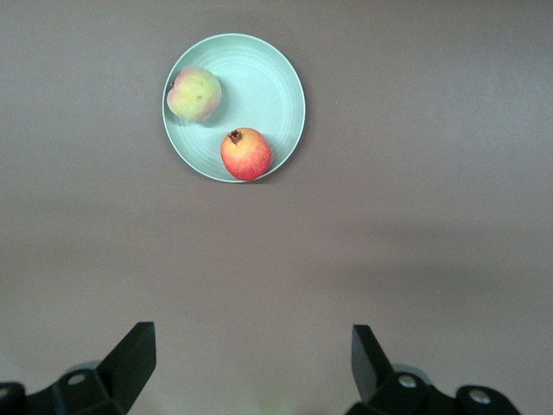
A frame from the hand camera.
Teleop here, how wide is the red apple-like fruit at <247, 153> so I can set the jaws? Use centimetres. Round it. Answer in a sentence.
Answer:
For the red apple-like fruit at <247, 153>, the width is 7 centimetres.
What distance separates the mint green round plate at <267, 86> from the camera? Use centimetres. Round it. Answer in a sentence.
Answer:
The camera is separated from the mint green round plate at <267, 86> by 54 centimetres.
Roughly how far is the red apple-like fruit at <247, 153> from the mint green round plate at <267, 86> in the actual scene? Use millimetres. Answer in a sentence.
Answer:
The mint green round plate at <267, 86> lies at a distance from the red apple-like fruit at <247, 153> of about 128 millimetres.
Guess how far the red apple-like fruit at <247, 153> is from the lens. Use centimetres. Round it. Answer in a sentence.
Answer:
The camera is separated from the red apple-like fruit at <247, 153> by 49 centimetres.
